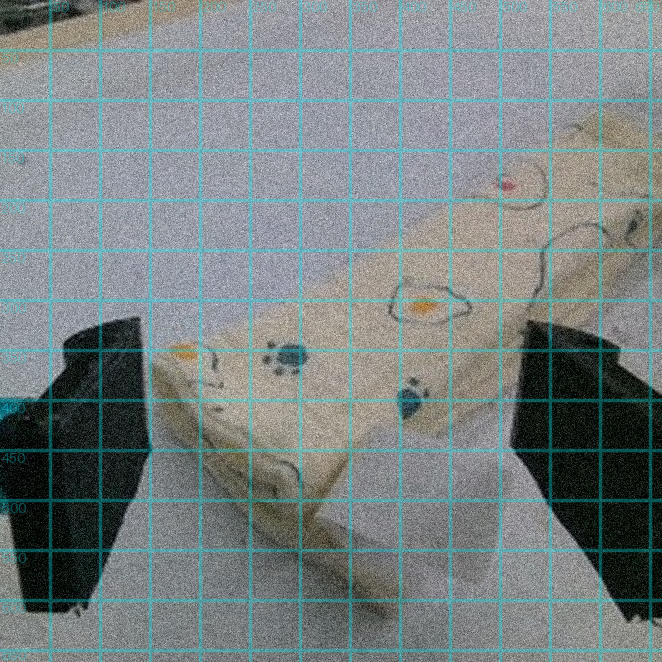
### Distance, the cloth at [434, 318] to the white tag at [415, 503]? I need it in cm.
8.2cm

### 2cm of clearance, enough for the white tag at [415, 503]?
no

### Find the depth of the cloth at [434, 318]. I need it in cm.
21.2cm

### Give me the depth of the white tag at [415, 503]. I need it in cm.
14.8cm

